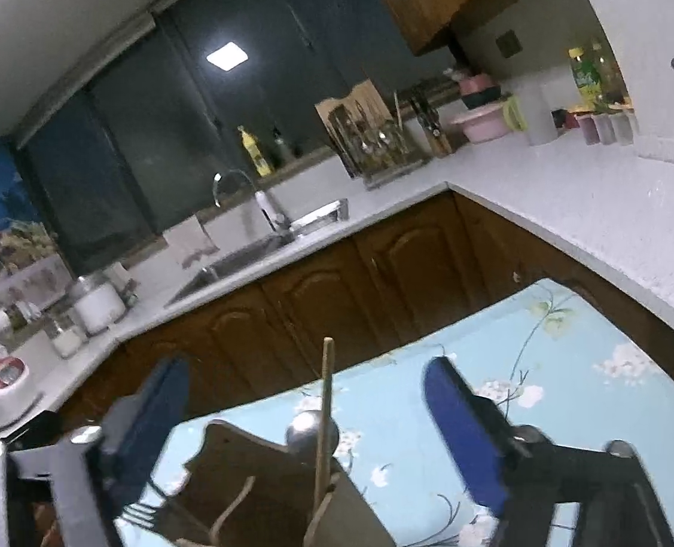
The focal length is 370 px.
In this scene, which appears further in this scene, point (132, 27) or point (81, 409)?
point (132, 27)

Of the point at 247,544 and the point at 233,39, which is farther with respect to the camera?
the point at 233,39

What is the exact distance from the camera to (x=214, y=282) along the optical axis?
1295mm

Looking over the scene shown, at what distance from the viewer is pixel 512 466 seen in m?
0.070

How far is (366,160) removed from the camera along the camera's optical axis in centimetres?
144.5

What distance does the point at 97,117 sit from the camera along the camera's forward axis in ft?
5.623

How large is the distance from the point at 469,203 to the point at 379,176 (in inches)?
23.03

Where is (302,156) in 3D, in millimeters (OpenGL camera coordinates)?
(-150, 533, -1622)

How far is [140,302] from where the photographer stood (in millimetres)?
1833

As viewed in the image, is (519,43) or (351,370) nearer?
(351,370)

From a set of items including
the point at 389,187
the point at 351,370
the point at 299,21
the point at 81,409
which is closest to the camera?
the point at 351,370

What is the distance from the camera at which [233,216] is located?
172.5 centimetres

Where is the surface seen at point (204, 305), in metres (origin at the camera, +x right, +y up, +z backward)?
(-0.478, -0.118, -1.276)

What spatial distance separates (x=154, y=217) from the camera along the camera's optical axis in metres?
1.901

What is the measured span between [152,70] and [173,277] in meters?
1.191

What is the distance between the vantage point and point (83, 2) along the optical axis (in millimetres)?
1065

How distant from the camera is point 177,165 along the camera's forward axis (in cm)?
180.5

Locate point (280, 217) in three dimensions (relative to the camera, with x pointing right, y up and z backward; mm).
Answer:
(-248, 247, -1612)

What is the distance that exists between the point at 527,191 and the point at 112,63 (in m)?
2.214

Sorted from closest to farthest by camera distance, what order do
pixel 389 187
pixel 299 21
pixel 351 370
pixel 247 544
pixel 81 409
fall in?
pixel 247 544, pixel 351 370, pixel 81 409, pixel 389 187, pixel 299 21

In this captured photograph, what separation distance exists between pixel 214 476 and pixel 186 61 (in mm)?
2017

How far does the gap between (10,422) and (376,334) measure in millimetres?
1389

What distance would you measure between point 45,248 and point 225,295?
5.070 ft
